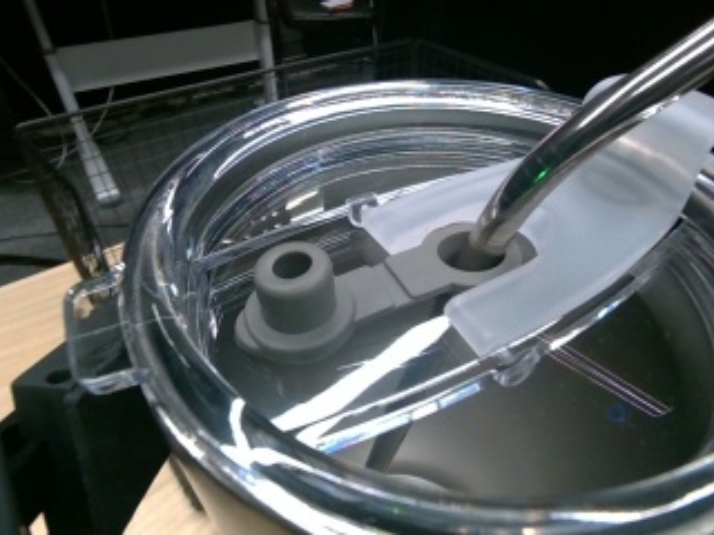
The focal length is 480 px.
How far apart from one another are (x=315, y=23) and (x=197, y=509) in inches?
87.90

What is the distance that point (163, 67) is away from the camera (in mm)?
1900

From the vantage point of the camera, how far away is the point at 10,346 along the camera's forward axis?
379mm

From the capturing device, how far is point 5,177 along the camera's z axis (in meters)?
1.825

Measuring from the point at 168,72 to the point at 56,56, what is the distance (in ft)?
1.208

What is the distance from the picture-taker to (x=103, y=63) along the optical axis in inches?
70.10

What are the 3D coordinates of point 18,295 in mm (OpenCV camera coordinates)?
(-282, 23, 421)

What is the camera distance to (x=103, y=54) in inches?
69.60

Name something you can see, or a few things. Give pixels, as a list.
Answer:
- straw (610, 105)

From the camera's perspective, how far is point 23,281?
0.433 m

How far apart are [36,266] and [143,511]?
4.618ft

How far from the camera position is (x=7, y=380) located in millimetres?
355

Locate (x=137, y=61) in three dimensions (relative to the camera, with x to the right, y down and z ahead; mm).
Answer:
(-814, -768, 1838)

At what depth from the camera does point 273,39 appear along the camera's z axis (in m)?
2.057
